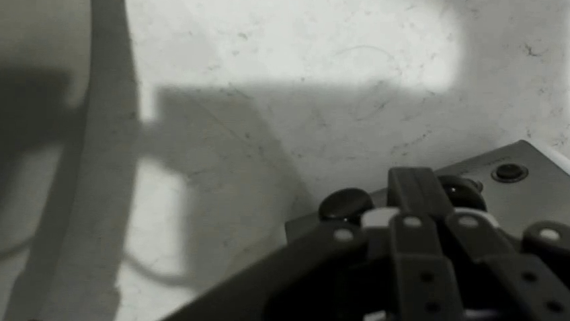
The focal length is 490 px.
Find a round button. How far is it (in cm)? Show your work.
Pixel: (511, 171)
Opposite edges: (493, 173), (527, 173)
Size in pixels = 527 - 493 = 34 px
True size ~ 1.5 cm
Depth = focal length * true size / size in pixels = 490 * 1.5 / 34 = 21.6 cm
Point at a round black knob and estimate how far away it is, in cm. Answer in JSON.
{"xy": [347, 202], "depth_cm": 21.8}
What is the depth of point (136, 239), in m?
0.267
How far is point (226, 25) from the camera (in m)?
0.225
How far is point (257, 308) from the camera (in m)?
0.095
